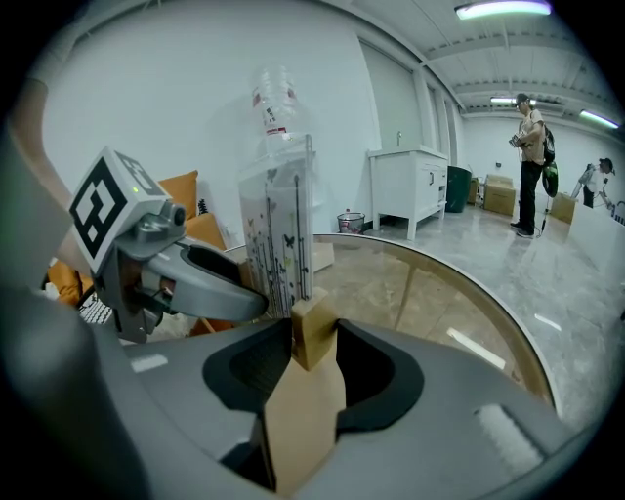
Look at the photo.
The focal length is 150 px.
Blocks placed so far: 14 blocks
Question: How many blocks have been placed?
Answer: 14 blocks have been placed so far.

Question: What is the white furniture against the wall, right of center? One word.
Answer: Cabinet

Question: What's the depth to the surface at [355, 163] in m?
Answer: about 1.175 metres

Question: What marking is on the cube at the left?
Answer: It has a black-and-white square marker pattern, like a fiducial tag.

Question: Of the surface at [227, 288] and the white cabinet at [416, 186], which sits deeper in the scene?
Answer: the white cabinet at [416, 186]

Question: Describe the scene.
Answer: A gripper holds a small tan block over a round glass-topped table, with a tall clear patterned container just beyond it. Another gripper with a marker cube reaches in from the left. Behind them is a bright white room with a white cabinet, cardboard boxes and people in the background.

